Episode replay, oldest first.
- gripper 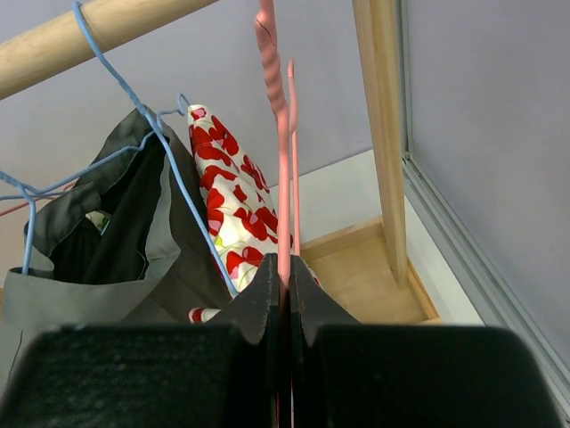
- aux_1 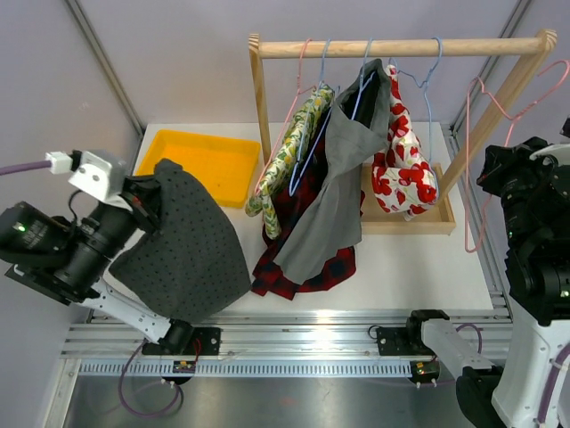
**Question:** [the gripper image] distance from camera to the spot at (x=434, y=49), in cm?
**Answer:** 58.2

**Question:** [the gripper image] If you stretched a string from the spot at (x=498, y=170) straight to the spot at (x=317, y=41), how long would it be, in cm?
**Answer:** 39.0

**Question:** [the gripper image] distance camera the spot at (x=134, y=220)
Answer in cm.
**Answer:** 37.6

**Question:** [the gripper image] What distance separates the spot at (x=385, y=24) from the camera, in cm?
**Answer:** 24.2

